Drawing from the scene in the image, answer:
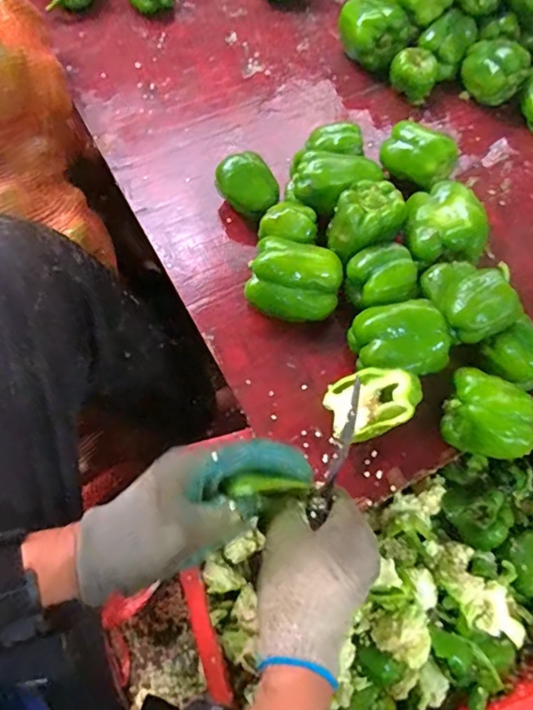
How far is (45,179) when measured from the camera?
643 mm

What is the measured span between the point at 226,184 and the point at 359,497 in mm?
366

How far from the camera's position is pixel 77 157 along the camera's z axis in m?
0.709

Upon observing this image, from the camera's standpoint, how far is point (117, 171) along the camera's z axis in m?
0.657

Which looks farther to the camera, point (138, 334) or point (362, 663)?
point (138, 334)

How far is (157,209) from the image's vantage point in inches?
25.09

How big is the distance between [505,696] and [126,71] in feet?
2.793

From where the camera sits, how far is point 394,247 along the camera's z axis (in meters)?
0.556

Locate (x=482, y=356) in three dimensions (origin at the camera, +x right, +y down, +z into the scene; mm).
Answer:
(214, 2, 530)

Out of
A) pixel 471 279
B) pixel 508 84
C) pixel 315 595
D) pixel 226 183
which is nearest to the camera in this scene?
pixel 315 595

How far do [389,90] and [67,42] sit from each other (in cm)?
44.6

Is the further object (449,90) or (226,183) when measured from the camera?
(449,90)

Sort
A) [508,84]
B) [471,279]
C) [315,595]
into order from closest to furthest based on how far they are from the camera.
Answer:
[315,595] < [471,279] < [508,84]

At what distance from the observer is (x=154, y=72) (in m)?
0.733

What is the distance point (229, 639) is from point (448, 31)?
79.1 cm

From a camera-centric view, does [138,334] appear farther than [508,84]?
No

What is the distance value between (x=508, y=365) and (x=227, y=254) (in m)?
0.319

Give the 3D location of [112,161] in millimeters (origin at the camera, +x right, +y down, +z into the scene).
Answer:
(-191, -239, 664)

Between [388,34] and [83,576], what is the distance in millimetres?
719

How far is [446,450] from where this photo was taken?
526 millimetres

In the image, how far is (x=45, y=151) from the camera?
65.8 centimetres

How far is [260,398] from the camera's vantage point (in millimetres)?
537

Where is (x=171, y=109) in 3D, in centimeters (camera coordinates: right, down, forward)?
(-12.4, -32.0, 70.0)
